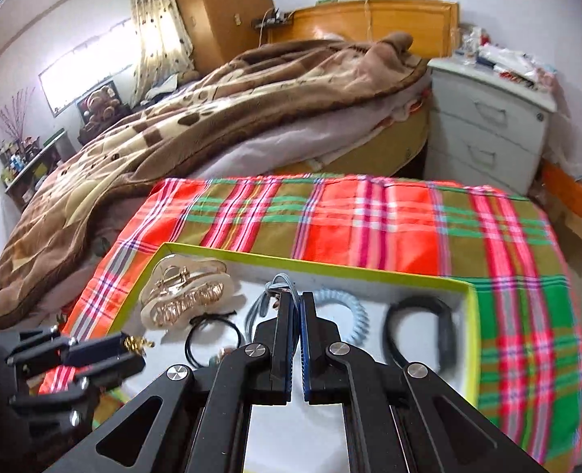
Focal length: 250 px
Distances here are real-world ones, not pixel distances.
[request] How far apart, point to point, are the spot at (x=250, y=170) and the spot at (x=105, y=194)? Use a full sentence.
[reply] The spot at (x=105, y=194) lies at a distance from the spot at (x=250, y=170) of about 30.7 centimetres.
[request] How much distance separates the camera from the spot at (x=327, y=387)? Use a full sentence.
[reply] Seen from the camera, the spot at (x=327, y=387) lies at a depth of 6.5 centimetres.
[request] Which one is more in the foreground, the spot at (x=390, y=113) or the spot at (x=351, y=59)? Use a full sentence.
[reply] Between the spot at (x=390, y=113) and the spot at (x=351, y=59), the one that comes first in depth is the spot at (x=390, y=113).
